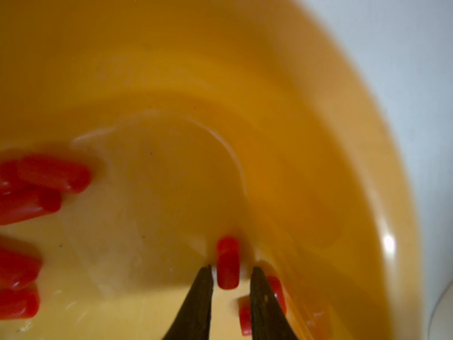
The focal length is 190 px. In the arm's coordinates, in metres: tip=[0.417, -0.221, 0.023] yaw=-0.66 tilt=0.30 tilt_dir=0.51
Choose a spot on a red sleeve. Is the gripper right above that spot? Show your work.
Red sleeve: at (227, 255)
Going straight down, the gripper lands at: (231, 276)
Error right in the image ≈ -0.002 m
Error up in the image ≈ 0.012 m
Image right, in the arm's axes = (cos(yaw), sin(yaw)) = (cos(-0.66), sin(-0.66)) = (0.790, -0.613)
Image up, in the arm's axes = (-sin(yaw), cos(yaw)) = (0.613, 0.790)
Move = error right × image right + error up × image up = -0.002 × (0.790, -0.613) + 0.012 × (0.613, 0.790) = (0.006, 0.011) m
Target = tip + move = (0.417, -0.221) + (0.006, 0.011) = (0.423, -0.210) m
Length of the move = √(0.006² + 0.011²) = 0.013 m
Lined up (within 0.02 m)? 0.013 < 0.02, so yes
